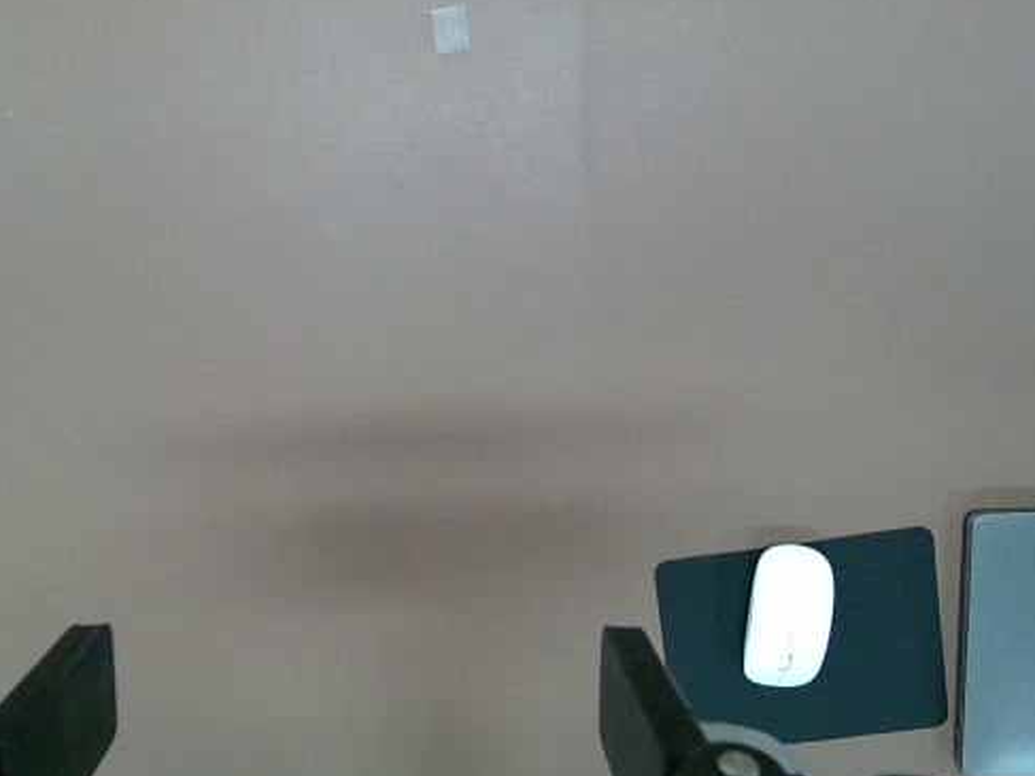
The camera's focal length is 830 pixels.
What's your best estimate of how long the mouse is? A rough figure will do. ~4 in
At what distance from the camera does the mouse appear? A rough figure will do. ~24 in
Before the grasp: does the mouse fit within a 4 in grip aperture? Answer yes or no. yes
